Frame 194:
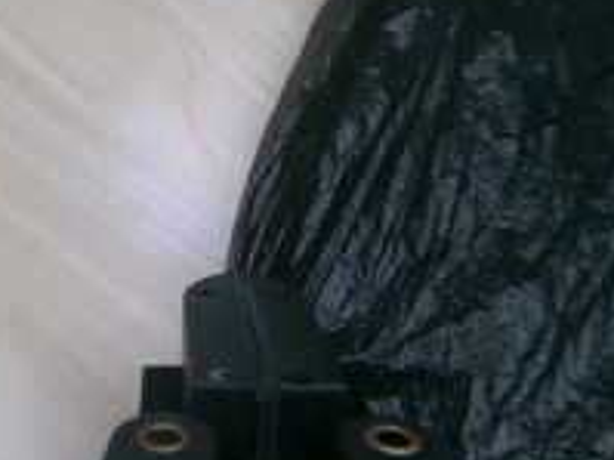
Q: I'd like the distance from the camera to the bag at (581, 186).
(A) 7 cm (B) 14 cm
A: B
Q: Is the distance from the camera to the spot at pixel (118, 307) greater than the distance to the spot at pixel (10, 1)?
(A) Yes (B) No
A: B
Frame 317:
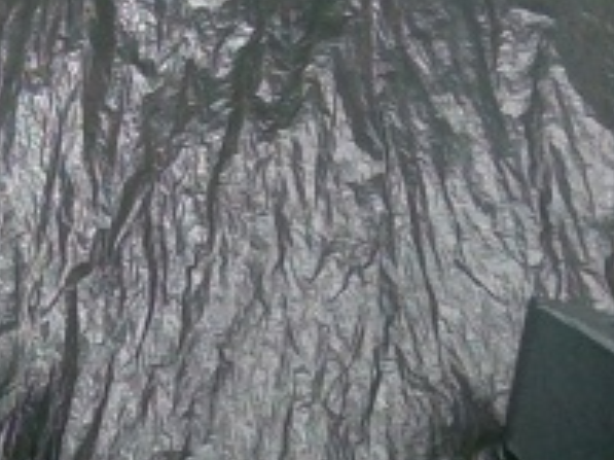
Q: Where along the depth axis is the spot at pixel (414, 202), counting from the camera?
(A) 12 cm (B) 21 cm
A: A
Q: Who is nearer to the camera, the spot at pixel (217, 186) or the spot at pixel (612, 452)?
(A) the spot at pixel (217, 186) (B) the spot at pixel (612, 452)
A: B
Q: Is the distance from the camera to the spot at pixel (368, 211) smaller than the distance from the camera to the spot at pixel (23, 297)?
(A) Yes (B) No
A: B
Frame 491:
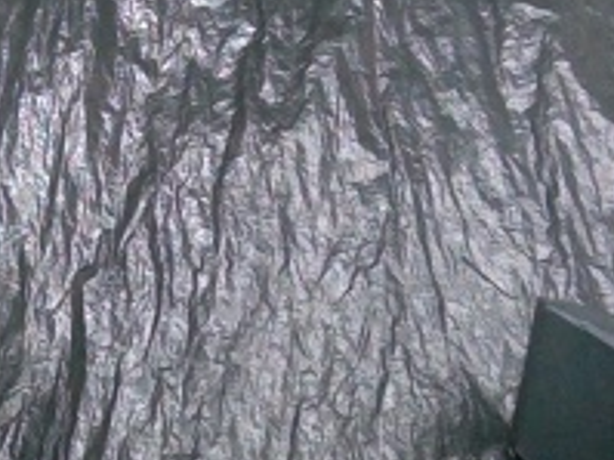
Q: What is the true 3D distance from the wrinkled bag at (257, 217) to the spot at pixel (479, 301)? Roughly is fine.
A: 4 cm
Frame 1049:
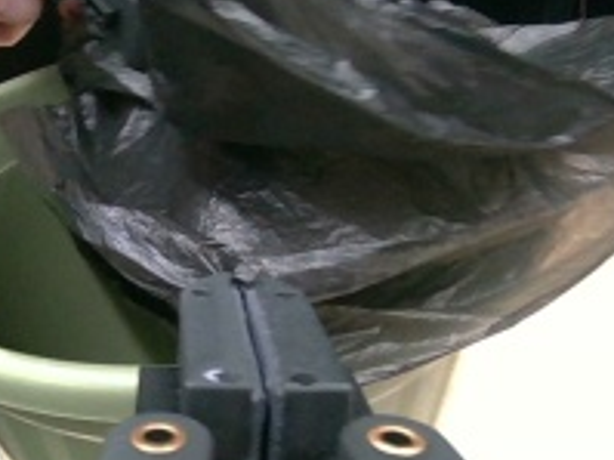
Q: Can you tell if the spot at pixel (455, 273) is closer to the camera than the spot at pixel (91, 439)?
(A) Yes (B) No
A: B
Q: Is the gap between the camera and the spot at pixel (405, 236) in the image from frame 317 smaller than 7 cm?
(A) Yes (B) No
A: B
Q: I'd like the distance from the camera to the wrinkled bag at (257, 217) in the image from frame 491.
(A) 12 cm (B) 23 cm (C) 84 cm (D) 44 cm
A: A
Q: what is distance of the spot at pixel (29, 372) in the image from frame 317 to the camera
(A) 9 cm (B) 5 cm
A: A
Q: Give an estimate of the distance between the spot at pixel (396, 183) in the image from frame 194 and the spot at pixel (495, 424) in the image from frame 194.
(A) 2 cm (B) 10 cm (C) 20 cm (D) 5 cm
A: D
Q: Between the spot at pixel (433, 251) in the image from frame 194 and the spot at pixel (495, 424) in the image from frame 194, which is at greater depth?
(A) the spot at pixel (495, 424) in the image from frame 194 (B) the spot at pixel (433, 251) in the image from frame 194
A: B
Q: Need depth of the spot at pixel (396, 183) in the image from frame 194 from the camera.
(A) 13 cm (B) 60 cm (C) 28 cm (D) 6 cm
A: A
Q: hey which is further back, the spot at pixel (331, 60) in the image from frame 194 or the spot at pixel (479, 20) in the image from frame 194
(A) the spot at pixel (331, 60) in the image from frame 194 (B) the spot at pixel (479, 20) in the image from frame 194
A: B
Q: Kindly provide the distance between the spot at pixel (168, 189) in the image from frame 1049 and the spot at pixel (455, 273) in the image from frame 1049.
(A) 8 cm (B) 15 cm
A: A
